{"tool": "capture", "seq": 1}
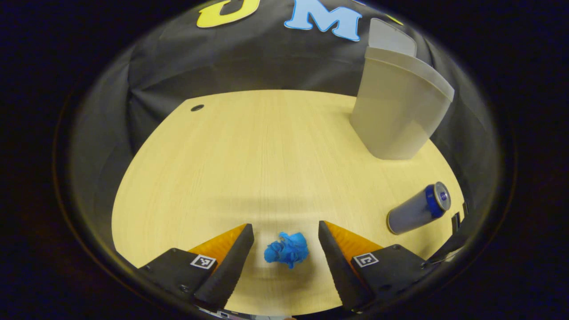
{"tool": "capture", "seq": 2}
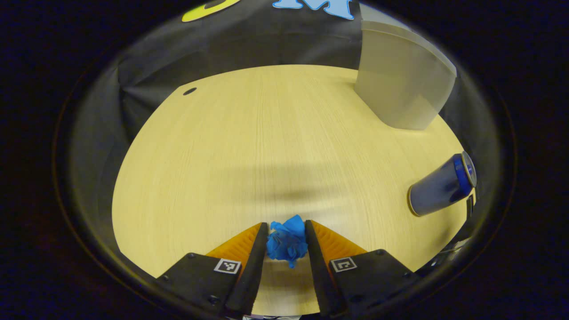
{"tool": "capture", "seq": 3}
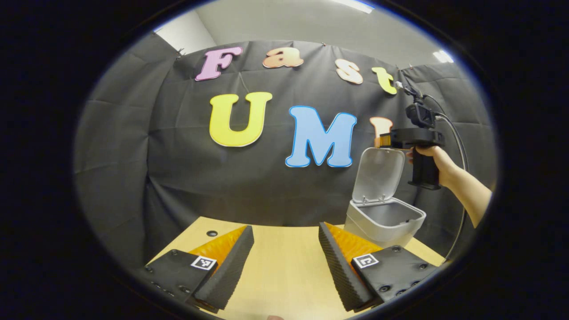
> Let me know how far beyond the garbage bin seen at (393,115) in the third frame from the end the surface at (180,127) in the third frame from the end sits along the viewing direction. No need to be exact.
around 16 centimetres
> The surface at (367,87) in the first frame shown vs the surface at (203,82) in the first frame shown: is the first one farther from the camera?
no
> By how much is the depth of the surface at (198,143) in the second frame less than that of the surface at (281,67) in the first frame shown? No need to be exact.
22 centimetres
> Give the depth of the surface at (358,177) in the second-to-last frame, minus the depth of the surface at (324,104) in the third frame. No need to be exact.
-44 centimetres
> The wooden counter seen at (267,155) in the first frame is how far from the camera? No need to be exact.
around 26 centimetres
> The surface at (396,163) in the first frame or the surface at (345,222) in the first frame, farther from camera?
the surface at (396,163) in the first frame
